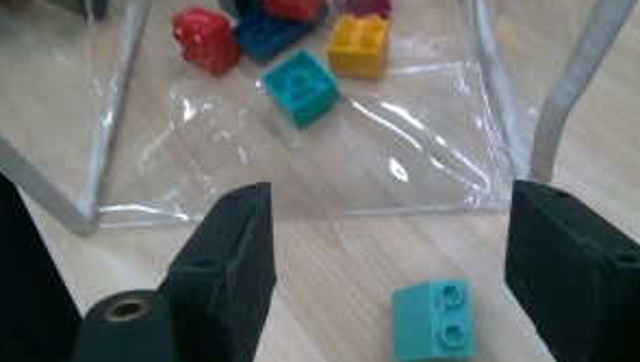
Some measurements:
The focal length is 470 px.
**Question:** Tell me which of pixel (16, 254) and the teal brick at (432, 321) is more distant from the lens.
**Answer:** Pixel (16, 254) is farther.

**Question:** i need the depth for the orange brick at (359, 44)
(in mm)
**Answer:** The camera is 274 mm from the orange brick at (359, 44).

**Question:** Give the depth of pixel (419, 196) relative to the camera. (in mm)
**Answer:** 247 mm.

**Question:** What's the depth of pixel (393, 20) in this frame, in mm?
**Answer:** Pixel (393, 20) sits about 314 mm away.

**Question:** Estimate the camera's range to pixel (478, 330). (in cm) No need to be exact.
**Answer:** About 21 cm from the camera.

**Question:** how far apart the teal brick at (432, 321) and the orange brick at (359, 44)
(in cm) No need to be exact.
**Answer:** The distance is about 16 cm.

